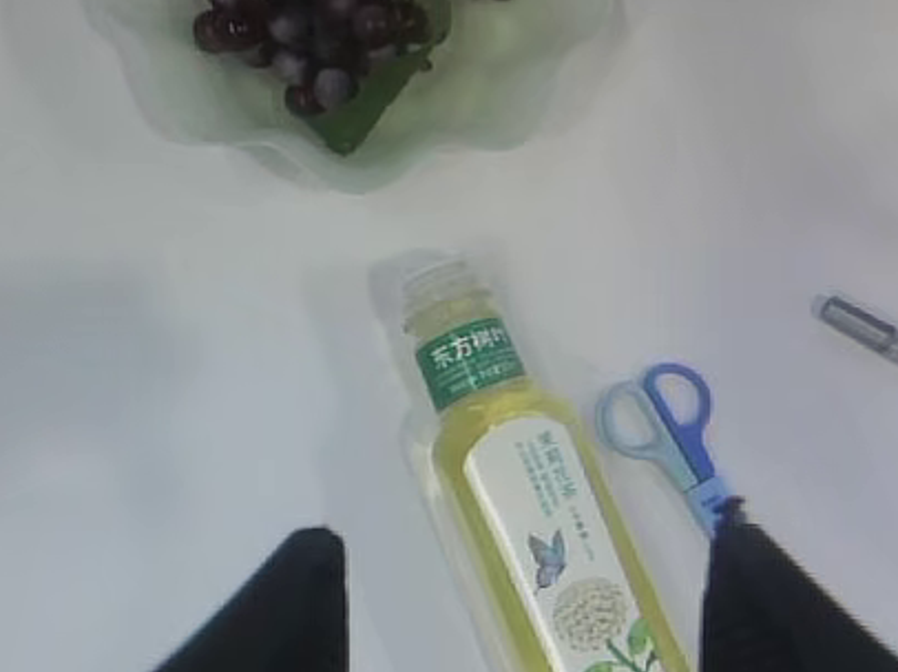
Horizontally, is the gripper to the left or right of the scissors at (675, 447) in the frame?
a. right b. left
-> b. left
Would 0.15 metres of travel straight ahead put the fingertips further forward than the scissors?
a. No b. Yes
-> a. No
